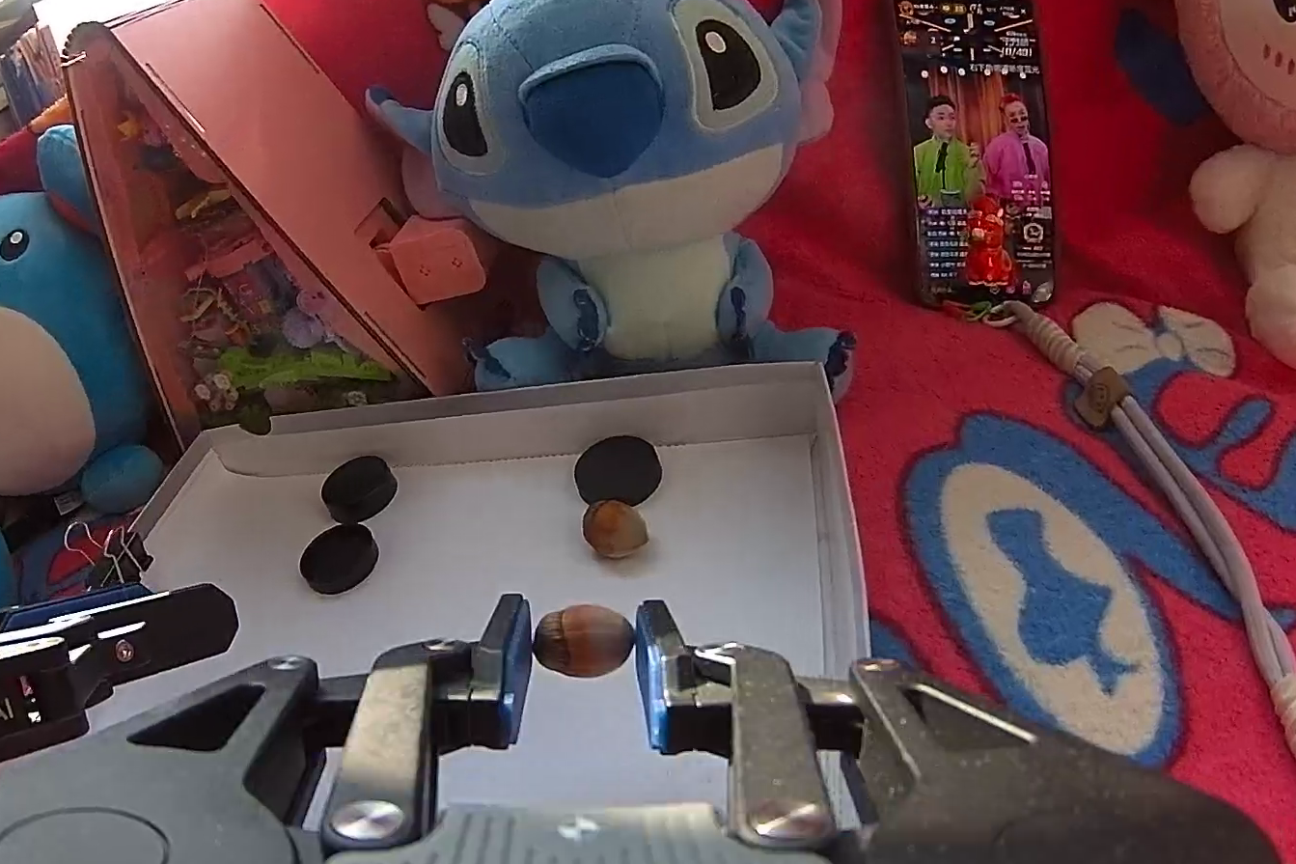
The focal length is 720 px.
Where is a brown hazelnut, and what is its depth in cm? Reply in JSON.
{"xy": [616, 527], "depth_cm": 24.1}
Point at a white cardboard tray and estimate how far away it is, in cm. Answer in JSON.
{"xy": [840, 521], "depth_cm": 20.4}
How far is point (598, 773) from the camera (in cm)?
19.0
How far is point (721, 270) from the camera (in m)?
0.273
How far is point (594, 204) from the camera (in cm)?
24.3
